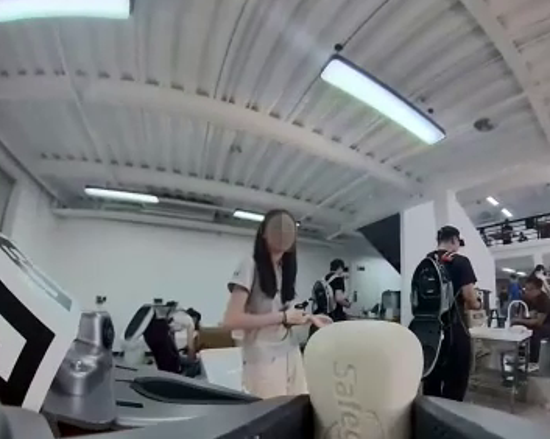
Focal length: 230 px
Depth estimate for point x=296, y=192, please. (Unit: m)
4.53

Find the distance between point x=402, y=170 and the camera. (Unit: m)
3.26

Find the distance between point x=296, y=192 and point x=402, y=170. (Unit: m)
1.96

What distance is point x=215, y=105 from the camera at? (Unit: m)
2.64

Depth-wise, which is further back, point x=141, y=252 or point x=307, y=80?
point x=141, y=252

